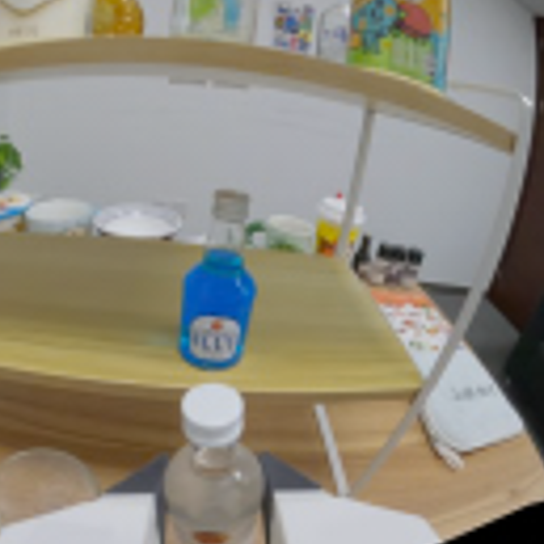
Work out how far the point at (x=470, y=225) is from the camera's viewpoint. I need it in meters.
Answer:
2.42m
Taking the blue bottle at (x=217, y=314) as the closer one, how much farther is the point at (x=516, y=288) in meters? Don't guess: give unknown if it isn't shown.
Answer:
2.26m
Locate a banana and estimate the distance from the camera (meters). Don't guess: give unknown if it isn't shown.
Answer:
unknown
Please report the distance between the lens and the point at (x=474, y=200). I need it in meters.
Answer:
2.33m
